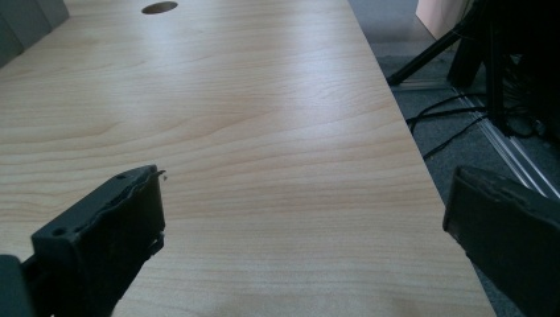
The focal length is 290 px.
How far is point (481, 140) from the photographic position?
1086 millimetres

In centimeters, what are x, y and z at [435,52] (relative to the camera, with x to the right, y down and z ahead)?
(70.1, -48.0, 127.6)

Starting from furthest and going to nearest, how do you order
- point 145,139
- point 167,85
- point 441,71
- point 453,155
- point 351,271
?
1. point 441,71
2. point 453,155
3. point 167,85
4. point 145,139
5. point 351,271

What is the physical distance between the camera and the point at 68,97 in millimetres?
244

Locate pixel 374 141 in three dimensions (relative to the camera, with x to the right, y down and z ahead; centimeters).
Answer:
(5.9, -1.1, 17.6)

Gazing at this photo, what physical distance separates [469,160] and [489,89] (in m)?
0.348

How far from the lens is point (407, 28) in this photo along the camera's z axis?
1.819 m

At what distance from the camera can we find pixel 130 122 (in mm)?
210

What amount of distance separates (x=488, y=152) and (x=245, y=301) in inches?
47.74

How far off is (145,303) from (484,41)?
1491mm

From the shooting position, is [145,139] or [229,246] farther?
[145,139]

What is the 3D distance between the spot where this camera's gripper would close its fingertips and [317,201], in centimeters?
4.1

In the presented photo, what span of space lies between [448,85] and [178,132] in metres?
1.467

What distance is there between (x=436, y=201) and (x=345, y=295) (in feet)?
0.223

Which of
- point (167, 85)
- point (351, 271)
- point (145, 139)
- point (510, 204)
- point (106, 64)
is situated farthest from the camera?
point (106, 64)

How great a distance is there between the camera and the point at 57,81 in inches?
10.47

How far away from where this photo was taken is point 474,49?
1.217 m

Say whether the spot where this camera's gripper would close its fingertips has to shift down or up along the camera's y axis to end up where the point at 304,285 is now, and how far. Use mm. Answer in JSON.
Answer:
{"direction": "down", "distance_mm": 45}

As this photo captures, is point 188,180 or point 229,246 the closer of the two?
point 229,246

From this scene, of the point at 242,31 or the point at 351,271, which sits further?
the point at 242,31

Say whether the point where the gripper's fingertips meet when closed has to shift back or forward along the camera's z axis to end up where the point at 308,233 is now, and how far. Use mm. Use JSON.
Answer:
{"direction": "forward", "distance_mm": 24}

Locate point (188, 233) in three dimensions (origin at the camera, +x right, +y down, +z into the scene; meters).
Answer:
(-0.045, 0.037, 0.142)

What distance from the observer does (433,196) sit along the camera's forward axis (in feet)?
0.478

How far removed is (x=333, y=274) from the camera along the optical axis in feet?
0.402

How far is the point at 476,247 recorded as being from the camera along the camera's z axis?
0.252ft

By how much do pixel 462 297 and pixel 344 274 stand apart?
0.151 feet

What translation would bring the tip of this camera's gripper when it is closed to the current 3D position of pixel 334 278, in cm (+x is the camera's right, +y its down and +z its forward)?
(1.5, 4.2, 0.9)
